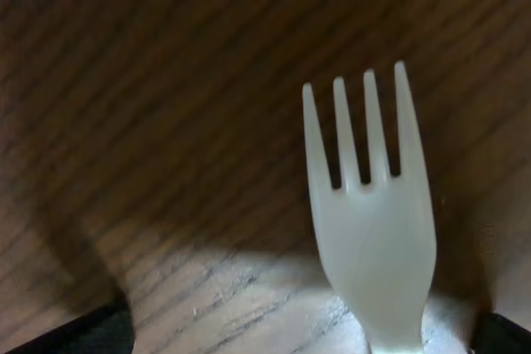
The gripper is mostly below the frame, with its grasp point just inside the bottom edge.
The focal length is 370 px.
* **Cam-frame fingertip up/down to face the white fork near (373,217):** up
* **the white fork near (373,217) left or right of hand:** right
